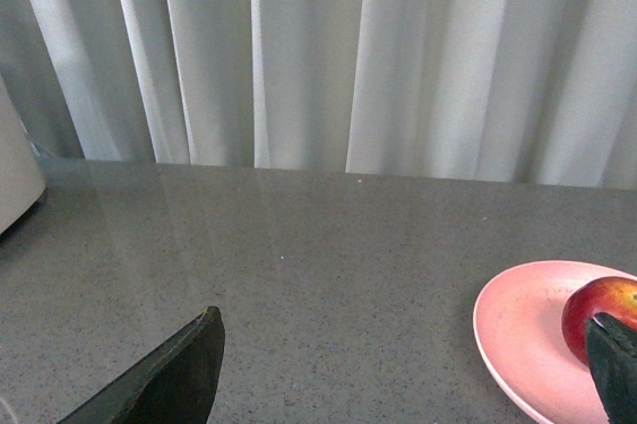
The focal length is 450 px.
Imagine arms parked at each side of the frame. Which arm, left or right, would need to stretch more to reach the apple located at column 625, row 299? Left
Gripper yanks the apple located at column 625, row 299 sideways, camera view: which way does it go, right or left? Left
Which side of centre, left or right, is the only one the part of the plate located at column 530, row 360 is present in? Right
